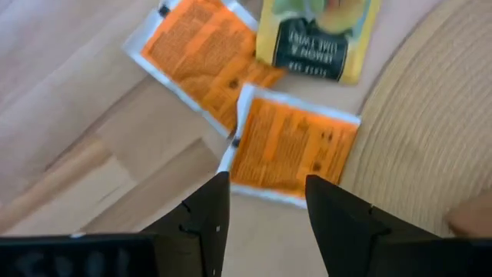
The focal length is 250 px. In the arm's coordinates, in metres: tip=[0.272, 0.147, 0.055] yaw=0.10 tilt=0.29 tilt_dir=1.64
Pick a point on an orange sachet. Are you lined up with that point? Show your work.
Orange sachet: at (292, 145)
Where the gripper would land: (264, 167)
Offset right in the picture ≈ 0.017 m
Offset up in the picture ≈ 0.013 m
Picture right, in the arm's axes = (cos(yaw), sin(yaw)) = (cos(0.10), sin(0.10)) = (0.995, 0.100)
Picture up, in the arm's axes = (-sin(yaw), cos(yaw)) = (-0.100, 0.995)
Move = offset right * picture right + offset up * picture up = 0.017 * (0.995, 0.100) + 0.013 * (-0.100, 0.995) = (0.016, 0.015) m
New position = tip + move = (0.272, 0.147) + (0.016, 0.015) = (0.288, 0.162) m
Length of the move = sqrt(0.016^2 + 0.015^2) = 0.022 m
Lined up (within 0.02 m)? 0.022 >= 0.02, so no
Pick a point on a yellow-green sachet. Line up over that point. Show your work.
Yellow-green sachet: at (319, 35)
Where the gripper would land: (264, 167)
Offset right in the picture ≈ 0.031 m
Offset up in the picture ≈ 0.077 m
Picture right, in the arm's axes = (cos(yaw), sin(yaw)) = (cos(0.10), sin(0.10)) = (0.995, 0.100)
Picture up, in the arm's axes = (-sin(yaw), cos(yaw)) = (-0.100, 0.995)
Move = offset right * picture right + offset up * picture up = 0.031 * (0.995, 0.100) + 0.077 * (-0.100, 0.995) = (0.023, 0.080) m
New position = tip + move = (0.272, 0.147) + (0.023, 0.080) = (0.295, 0.227) m
Length of the move = sqrt(0.023^2 + 0.080^2) = 0.083 m
Lined up before moving (within 0.02 m)? 0.083 >= 0.02, so no
